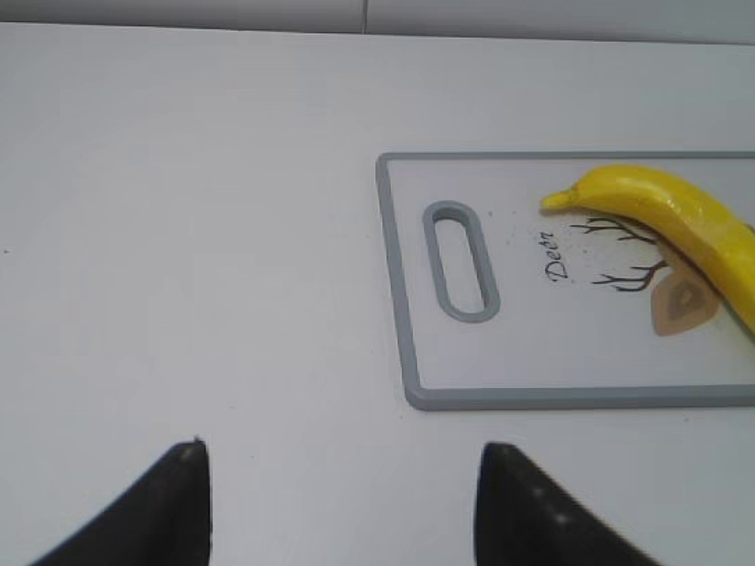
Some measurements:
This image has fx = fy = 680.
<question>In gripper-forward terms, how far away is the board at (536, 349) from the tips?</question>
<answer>11.1in</answer>
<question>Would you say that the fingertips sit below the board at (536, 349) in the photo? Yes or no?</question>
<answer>yes</answer>
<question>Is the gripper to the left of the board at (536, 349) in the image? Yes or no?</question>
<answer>yes</answer>
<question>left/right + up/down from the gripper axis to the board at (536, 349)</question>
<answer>right by 4.8in, then down by 3.7in</answer>
